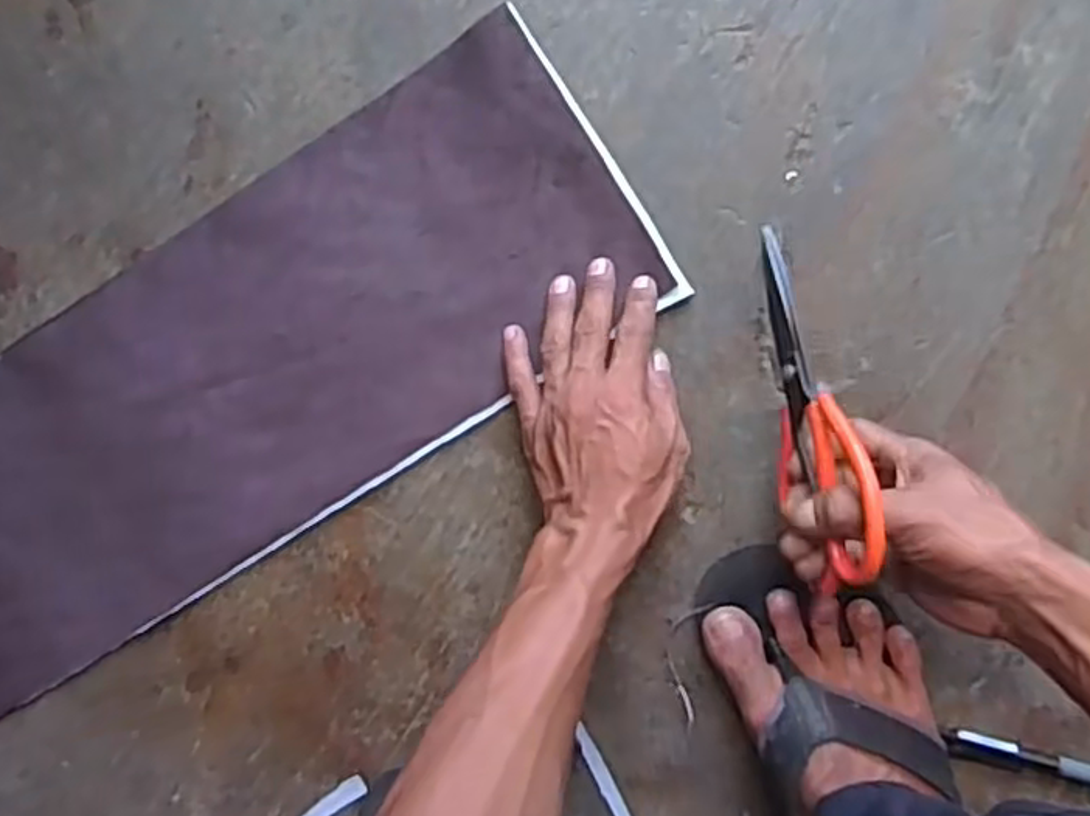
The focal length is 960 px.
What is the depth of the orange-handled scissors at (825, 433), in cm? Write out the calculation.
Edges: (766, 224), (865, 587)
Physical span across the line of sight ≈ 20.8 cm
Span in pixels = sqrt((865 - 766)^2 + (587 - 224)^2) = 376 px
Depth = focal length * physical span / span in pixels = 960 * 20.8 / 376 = 53.1 cm
